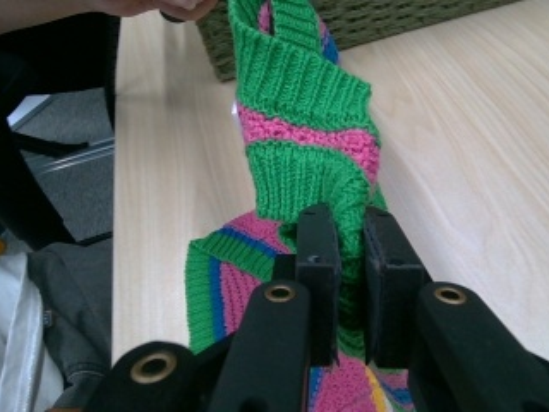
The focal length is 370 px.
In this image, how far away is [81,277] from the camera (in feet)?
1.262

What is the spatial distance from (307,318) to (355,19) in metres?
0.343

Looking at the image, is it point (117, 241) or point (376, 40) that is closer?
point (117, 241)

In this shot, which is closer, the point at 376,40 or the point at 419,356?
the point at 419,356

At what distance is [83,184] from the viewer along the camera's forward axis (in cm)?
138.4

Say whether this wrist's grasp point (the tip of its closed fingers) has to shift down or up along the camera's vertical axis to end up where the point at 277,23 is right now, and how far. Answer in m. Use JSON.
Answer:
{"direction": "up", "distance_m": 0.078}

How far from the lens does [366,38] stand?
1.170 feet

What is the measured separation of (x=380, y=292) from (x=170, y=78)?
37.6cm

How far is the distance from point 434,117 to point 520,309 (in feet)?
0.522

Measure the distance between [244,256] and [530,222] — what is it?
0.184 meters

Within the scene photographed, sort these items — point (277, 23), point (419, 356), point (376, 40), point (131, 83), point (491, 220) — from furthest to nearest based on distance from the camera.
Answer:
point (131, 83) > point (376, 40) > point (491, 220) > point (277, 23) > point (419, 356)

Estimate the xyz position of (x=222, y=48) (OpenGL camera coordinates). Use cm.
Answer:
(-4.7, 14.3, -34.5)

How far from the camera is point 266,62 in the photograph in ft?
0.447

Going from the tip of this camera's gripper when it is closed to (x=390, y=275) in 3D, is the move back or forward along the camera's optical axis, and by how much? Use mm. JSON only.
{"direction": "back", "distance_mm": 40}

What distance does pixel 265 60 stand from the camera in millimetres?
136

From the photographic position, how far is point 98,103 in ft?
5.401

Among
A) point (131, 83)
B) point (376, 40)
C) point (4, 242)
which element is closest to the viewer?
point (376, 40)

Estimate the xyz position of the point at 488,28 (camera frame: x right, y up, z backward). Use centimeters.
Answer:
(20.5, 17.0, -33.9)

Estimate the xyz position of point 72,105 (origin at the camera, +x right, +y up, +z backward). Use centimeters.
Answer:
(-86.5, 43.4, -167.8)

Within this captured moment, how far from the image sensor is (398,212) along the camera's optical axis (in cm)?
24.9

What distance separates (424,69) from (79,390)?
0.400 meters

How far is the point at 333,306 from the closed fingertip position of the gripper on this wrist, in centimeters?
3.9

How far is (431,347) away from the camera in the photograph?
60 millimetres

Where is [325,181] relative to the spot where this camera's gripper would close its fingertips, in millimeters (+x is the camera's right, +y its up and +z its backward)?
(1, 16, -27)

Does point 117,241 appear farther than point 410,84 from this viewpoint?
No

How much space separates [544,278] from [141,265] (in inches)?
10.14

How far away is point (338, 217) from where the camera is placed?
104 mm
